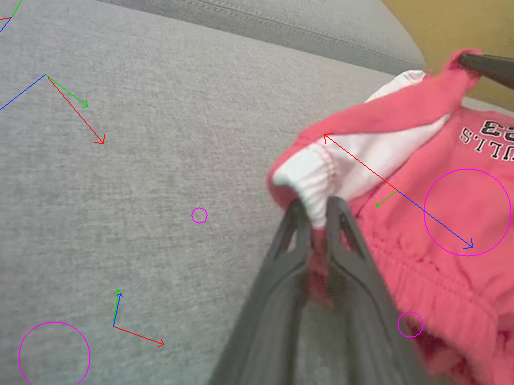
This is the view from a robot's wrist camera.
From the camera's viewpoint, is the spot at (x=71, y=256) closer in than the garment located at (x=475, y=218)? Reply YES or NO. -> YES
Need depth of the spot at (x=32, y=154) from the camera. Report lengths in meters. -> 0.128
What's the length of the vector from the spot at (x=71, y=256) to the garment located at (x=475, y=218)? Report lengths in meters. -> 0.149
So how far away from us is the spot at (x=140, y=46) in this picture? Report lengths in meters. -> 0.200
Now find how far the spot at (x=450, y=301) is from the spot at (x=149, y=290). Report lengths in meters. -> 0.093
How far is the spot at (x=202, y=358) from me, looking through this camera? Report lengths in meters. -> 0.102
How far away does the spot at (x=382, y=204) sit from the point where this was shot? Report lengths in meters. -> 0.128
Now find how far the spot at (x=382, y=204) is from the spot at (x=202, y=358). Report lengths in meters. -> 0.080
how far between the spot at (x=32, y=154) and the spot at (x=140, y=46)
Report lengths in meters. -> 0.099
